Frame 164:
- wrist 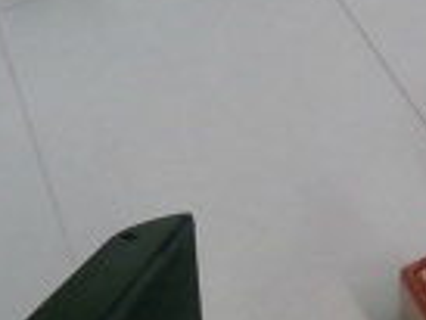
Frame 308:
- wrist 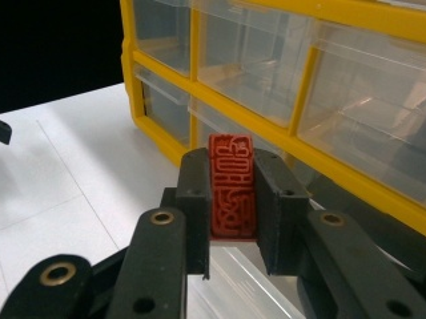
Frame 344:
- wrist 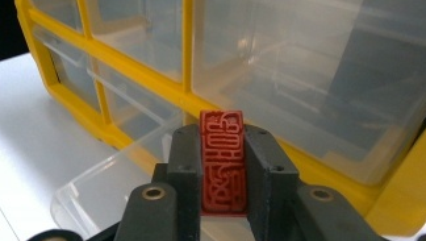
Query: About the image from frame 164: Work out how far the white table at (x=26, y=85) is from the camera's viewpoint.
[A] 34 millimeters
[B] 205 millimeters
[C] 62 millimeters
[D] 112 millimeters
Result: B
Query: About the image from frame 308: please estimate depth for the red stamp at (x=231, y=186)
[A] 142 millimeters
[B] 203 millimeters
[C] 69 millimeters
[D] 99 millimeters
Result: D
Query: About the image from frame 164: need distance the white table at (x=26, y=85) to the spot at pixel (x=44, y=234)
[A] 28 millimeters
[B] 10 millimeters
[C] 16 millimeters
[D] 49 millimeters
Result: D
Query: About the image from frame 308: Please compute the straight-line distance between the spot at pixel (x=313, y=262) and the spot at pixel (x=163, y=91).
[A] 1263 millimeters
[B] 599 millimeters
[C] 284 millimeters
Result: C
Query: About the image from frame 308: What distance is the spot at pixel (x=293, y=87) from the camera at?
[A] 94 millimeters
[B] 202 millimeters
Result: B
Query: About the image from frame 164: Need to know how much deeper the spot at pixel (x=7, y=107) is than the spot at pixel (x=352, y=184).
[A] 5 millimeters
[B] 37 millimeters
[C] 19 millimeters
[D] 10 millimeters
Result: B
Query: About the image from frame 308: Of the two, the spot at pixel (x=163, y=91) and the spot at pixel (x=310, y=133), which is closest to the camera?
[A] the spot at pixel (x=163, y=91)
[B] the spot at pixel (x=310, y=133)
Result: B
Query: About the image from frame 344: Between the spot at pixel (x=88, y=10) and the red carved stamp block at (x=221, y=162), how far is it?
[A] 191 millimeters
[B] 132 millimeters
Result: A
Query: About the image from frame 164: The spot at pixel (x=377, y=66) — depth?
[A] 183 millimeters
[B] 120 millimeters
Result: A
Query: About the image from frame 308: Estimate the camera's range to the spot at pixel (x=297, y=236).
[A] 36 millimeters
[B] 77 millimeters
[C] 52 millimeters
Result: B
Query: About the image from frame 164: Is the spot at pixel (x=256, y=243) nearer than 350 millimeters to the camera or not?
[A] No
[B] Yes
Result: B
